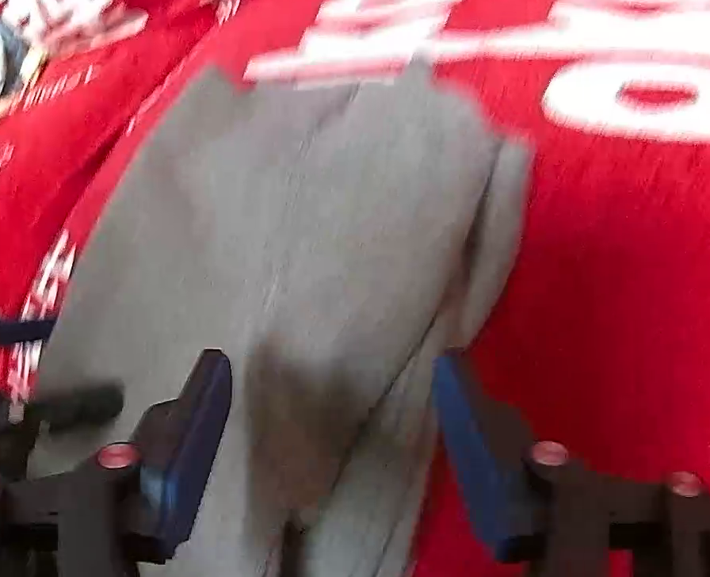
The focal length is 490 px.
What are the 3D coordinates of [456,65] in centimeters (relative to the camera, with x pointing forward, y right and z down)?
(26.5, 6.1, -13.0)

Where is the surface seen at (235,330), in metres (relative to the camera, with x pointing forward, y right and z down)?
(0.177, -0.044, 0.016)

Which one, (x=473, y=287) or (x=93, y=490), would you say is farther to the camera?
(x=473, y=287)

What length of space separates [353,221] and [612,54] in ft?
0.604

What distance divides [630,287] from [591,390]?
0.140ft

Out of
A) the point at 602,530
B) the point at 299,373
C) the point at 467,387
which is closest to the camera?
the point at 602,530

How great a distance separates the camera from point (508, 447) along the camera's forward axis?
0.085 metres

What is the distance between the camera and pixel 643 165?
0.612ft

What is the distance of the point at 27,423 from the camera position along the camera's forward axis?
0.521 feet

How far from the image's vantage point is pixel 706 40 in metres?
0.203

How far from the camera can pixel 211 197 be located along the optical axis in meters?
0.222

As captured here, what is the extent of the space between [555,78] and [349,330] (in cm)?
17.9

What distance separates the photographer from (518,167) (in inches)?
7.24

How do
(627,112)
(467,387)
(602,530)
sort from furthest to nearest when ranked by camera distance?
(627,112) > (467,387) > (602,530)

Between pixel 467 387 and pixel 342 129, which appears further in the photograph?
pixel 342 129

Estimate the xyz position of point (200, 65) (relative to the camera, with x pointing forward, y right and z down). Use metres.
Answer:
(0.421, -0.149, -0.213)

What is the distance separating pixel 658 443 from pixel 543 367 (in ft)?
0.177

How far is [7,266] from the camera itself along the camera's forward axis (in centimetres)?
40.8

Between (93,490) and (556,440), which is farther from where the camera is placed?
(556,440)

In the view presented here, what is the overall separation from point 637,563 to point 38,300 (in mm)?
423

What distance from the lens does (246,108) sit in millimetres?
261

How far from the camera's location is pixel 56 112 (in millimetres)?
526

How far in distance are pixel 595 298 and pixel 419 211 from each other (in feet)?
0.252
